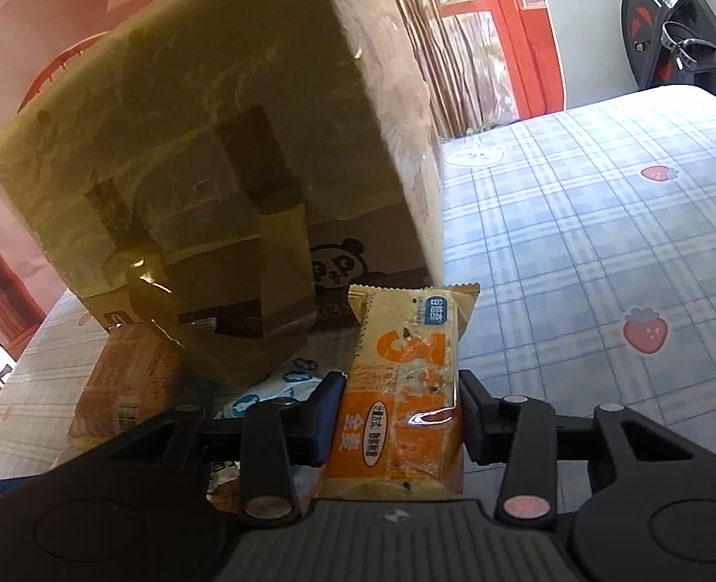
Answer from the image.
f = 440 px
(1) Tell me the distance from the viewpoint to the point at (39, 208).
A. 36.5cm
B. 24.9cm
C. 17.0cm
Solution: B.
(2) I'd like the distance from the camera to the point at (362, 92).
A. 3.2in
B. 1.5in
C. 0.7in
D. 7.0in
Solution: D.
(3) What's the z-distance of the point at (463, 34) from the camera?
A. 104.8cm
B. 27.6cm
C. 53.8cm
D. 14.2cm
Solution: C.
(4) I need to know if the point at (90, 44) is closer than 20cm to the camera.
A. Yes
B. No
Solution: B.
